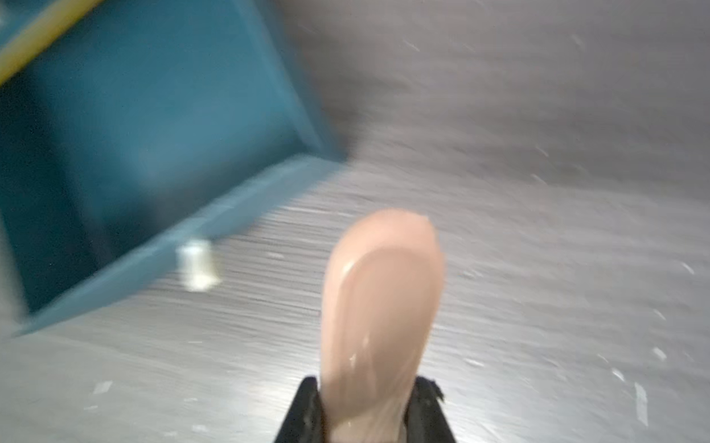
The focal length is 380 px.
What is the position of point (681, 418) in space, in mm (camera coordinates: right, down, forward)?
(159, 88, 186)

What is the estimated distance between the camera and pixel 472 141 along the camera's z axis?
0.209m

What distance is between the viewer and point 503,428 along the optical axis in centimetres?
21.1

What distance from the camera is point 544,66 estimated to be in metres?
0.196

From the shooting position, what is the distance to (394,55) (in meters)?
0.220

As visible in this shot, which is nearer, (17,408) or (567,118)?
(567,118)

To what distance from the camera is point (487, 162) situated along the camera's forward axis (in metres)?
0.207

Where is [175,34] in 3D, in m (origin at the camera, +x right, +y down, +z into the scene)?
(-0.120, -0.118, 0.253)

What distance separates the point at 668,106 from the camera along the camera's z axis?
18.0cm

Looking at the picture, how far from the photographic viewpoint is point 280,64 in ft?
0.607

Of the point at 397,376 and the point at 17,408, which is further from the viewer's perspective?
the point at 17,408

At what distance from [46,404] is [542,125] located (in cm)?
38.6

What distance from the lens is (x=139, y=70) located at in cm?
26.1

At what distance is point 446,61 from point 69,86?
0.835 feet

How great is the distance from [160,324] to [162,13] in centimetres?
19.6

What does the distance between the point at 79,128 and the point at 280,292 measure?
0.174 meters

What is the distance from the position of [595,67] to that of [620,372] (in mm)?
147

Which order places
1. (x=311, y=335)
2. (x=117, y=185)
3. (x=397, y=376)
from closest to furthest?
(x=397, y=376)
(x=311, y=335)
(x=117, y=185)

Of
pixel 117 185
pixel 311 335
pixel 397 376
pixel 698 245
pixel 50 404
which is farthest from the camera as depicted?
pixel 50 404

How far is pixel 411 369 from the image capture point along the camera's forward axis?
0.083m

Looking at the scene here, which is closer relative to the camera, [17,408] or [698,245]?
[698,245]

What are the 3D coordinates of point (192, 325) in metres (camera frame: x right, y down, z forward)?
(-0.107, 0.062, 0.269)

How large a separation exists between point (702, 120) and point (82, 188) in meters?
0.366
